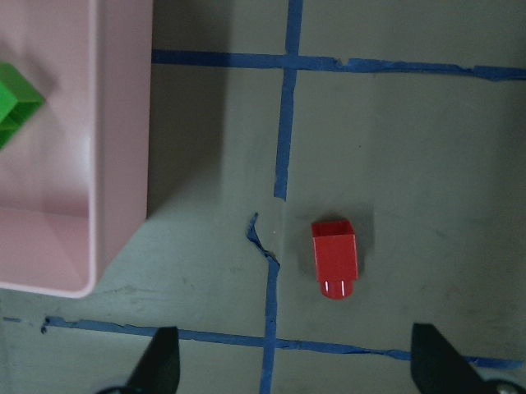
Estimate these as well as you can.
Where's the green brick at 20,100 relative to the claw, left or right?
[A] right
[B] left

B

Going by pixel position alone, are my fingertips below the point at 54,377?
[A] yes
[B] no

B

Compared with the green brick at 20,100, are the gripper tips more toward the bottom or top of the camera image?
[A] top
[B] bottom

B

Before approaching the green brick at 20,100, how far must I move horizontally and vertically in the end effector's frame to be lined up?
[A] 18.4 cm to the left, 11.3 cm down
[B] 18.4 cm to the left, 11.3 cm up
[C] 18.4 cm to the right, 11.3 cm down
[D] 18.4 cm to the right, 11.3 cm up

B

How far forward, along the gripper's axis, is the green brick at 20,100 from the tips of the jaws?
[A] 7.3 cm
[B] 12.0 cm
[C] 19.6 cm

B

